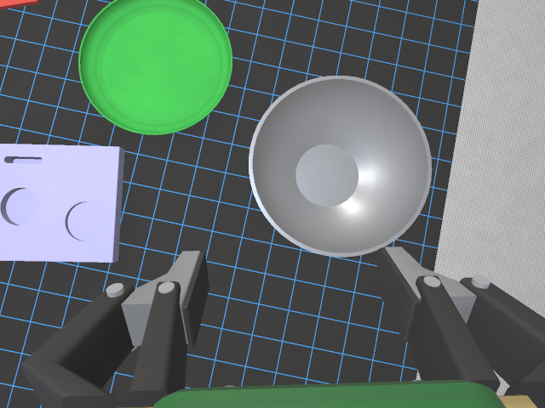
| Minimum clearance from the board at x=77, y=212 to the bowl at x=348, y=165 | 15.3 cm |
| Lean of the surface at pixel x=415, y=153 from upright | 18 degrees |
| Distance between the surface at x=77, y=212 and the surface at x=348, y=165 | 30.6 cm |
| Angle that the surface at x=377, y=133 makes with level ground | 46 degrees |
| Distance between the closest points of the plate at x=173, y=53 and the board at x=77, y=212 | 2.0 cm |
